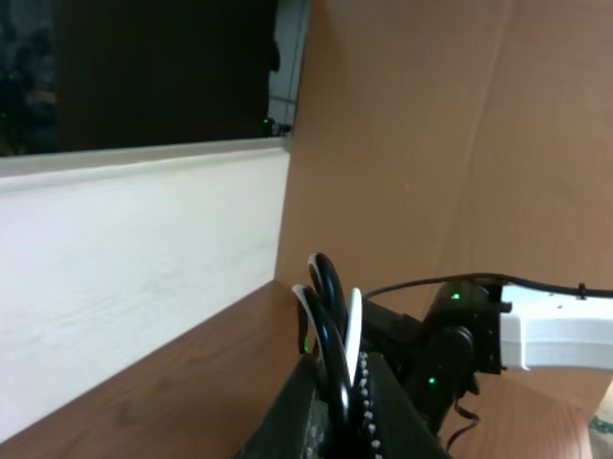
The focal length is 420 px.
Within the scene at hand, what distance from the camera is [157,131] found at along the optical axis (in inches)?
30.49

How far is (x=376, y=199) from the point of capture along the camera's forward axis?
0.950 m

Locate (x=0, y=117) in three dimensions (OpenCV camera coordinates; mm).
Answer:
(-400, -147, 576)

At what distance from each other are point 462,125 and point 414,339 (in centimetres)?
58.7

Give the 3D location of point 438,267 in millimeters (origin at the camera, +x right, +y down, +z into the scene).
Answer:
(300, 86, 919)

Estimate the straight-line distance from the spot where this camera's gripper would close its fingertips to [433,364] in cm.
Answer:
28.4

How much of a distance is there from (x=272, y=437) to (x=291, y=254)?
1.051 m

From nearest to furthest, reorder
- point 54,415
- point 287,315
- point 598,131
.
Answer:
1. point 54,415
2. point 598,131
3. point 287,315

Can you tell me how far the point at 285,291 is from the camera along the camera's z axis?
3.663 ft

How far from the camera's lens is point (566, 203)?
758 mm

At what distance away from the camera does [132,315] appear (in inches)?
29.05

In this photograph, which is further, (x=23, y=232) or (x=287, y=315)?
(x=287, y=315)

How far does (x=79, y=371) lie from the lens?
67.3 centimetres

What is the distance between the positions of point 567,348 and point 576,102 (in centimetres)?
59.6

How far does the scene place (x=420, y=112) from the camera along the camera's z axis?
848 mm

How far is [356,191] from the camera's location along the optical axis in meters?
0.969

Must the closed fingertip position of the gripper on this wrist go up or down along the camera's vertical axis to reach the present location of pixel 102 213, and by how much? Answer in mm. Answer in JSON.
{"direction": "up", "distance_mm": 57}

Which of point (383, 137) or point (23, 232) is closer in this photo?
point (23, 232)

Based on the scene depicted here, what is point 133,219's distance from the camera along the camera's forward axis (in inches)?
26.68

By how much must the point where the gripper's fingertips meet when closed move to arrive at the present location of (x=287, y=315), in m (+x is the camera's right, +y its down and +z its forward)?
(-0.050, 0.175, 0.917)

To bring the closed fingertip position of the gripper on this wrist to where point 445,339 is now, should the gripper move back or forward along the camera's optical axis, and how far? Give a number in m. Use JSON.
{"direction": "forward", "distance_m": 0.242}

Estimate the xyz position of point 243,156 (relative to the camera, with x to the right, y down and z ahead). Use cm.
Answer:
(-12.8, -15.1, 86.9)

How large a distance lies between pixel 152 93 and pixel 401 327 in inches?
23.61

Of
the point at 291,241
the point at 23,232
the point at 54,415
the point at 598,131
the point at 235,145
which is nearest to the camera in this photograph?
the point at 23,232

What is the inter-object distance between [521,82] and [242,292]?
0.767 m

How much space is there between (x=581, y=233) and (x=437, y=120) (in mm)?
361

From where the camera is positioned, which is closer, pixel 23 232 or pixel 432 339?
pixel 432 339
